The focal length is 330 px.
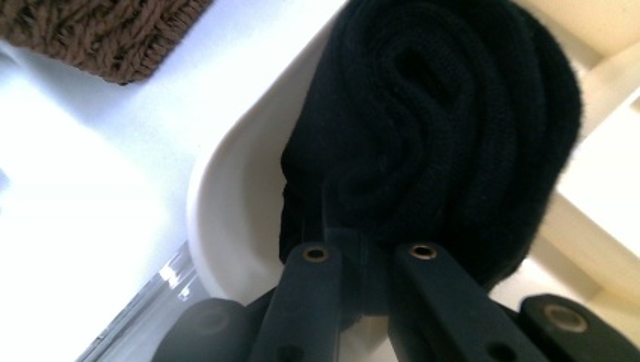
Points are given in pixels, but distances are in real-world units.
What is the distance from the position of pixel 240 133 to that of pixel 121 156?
0.386ft

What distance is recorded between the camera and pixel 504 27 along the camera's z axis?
0.061m

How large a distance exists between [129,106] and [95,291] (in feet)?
0.297

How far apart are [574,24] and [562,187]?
0.195 ft

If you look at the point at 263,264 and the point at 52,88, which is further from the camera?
the point at 52,88

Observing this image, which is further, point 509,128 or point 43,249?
point 43,249

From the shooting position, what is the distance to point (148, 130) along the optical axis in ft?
0.501

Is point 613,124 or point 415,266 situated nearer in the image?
point 415,266

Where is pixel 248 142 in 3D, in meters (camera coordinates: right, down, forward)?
(-0.015, -0.008, 0.070)

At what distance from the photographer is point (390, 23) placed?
6.1 cm

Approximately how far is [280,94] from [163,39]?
10.6 centimetres

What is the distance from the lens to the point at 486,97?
63mm

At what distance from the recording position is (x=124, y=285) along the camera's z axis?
0.505 feet

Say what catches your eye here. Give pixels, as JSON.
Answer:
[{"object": "rolled black sock", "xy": [430, 136]}]

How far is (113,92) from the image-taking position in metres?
0.156

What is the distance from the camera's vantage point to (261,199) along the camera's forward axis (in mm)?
86

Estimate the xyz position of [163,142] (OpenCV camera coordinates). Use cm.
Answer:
(-7.2, -1.8, 15.2)

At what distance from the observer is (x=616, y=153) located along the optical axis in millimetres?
119
